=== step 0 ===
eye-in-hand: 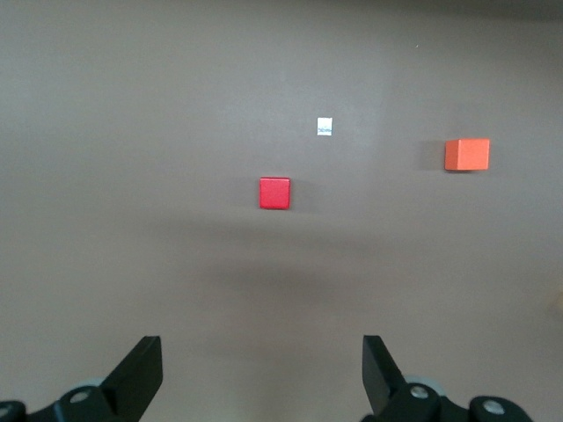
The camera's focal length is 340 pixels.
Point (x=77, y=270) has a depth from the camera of 630 millimetres.
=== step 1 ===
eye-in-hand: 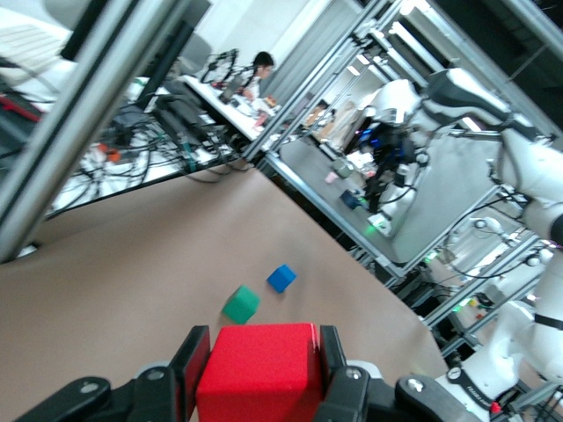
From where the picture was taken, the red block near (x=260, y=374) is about 137 millimetres away.
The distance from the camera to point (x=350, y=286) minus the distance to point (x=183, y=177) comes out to 297 millimetres.
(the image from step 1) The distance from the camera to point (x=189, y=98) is 1331 millimetres.
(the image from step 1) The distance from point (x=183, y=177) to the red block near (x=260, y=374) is 918 millimetres.
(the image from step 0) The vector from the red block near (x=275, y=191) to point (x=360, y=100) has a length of 212 millimetres.
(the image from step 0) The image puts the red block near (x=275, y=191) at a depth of 560 millimetres.
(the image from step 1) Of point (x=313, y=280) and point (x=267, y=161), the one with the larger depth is point (x=267, y=161).
